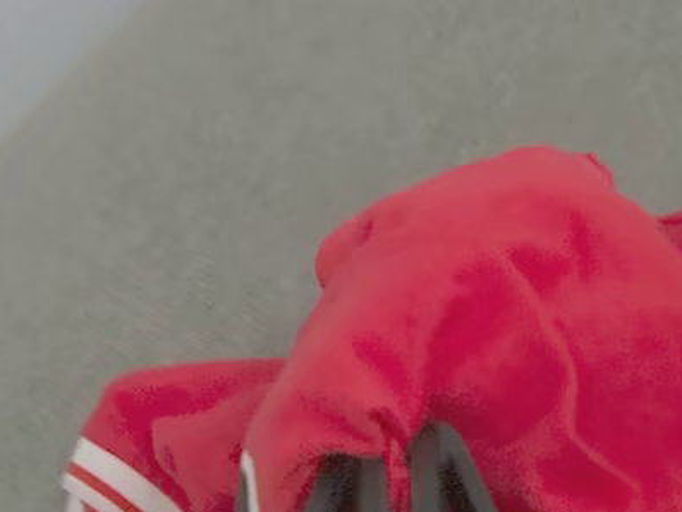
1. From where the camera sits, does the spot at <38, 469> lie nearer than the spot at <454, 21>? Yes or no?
yes
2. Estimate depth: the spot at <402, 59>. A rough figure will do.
approximately 366 mm
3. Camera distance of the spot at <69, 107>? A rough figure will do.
approximately 390 mm
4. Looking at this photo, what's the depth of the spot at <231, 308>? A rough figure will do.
approximately 309 mm
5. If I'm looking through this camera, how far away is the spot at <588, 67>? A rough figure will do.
approximately 344 mm
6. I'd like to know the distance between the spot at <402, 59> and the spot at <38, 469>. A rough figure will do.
approximately 215 mm
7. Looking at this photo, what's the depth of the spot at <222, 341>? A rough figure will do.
approximately 302 mm
